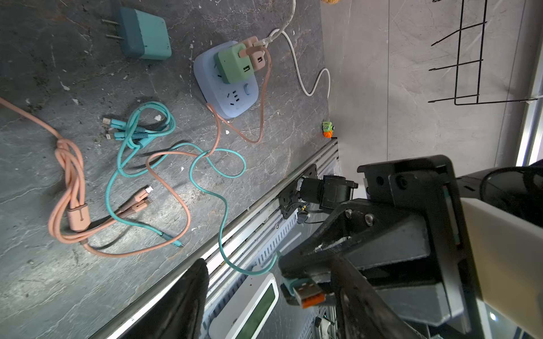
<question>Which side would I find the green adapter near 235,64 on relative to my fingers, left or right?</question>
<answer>That's left.</answer>
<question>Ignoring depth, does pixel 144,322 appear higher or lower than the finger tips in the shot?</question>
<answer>Pixel 144,322 is lower in the shot.</answer>
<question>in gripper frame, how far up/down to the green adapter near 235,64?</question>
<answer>You'd move 3.3 inches up.</answer>
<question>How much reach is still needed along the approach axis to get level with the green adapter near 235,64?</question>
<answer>It's 8.5 inches.</answer>
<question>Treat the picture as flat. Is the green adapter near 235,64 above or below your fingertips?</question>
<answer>In the picture, the green adapter near 235,64 is above the fingertips.</answer>
